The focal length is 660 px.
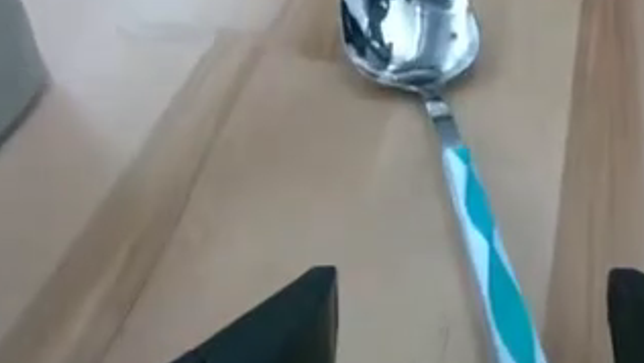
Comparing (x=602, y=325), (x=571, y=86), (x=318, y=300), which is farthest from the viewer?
(x=571, y=86)

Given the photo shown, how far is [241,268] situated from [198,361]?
67 millimetres

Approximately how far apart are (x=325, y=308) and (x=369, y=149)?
0.072 m

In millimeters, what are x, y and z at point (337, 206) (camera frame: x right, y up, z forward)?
(4, -6, 148)

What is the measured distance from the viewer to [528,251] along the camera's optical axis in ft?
0.443

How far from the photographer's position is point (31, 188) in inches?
6.33

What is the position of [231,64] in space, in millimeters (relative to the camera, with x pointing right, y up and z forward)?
(-24, 32, 184)

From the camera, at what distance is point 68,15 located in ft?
0.670

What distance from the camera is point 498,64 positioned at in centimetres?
17.5

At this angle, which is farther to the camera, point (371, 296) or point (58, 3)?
point (58, 3)

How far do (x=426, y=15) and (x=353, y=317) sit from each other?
84 millimetres

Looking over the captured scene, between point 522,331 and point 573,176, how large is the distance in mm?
44

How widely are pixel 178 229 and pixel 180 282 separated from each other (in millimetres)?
14

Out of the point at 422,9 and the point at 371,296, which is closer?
the point at 371,296

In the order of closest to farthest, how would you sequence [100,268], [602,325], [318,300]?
[318,300], [602,325], [100,268]

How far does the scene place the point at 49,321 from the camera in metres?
0.137

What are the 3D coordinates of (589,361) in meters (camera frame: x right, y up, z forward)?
(0.050, -0.034, 0.118)

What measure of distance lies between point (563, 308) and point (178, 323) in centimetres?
7.6

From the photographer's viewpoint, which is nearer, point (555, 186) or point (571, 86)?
point (555, 186)

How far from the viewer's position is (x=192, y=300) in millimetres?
136

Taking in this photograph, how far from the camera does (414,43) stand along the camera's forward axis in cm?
16.8

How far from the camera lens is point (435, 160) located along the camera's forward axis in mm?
155

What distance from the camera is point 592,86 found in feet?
0.544
